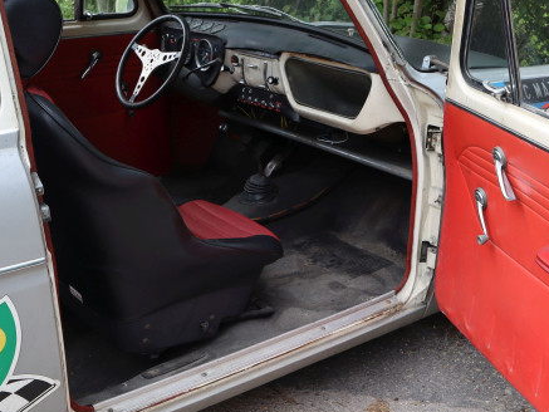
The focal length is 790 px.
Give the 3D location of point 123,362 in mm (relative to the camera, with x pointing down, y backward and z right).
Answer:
(560, -2827, -539)

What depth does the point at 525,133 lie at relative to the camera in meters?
2.23

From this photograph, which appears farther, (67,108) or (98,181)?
(67,108)

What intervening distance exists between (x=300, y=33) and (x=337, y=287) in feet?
3.71

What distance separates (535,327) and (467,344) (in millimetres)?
1034

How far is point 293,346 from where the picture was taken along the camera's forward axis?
8.84 feet

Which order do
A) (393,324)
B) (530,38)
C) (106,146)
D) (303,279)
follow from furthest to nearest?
(106,146) > (303,279) > (393,324) > (530,38)

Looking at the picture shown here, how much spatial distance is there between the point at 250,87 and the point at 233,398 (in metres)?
1.55

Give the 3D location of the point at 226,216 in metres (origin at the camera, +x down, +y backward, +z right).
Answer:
(0.04, -3.27, -0.20)

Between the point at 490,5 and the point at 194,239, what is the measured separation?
1.23 m

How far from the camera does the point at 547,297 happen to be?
2206mm

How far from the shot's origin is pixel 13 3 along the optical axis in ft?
7.20

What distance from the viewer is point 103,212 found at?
8.02 ft

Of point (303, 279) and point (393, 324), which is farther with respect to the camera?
point (303, 279)

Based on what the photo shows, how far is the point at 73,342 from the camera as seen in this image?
2932mm

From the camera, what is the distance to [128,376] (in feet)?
9.01

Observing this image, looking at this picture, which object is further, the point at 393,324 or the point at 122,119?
the point at 122,119

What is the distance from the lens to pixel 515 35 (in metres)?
2.34

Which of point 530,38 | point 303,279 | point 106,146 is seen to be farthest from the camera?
point 106,146

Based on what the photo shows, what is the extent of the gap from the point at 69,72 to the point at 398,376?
2.14 m

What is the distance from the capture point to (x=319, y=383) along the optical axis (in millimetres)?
3051

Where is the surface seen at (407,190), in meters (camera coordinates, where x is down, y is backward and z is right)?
(-0.07, -3.76, 0.64)

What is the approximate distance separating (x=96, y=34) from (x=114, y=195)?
1804mm
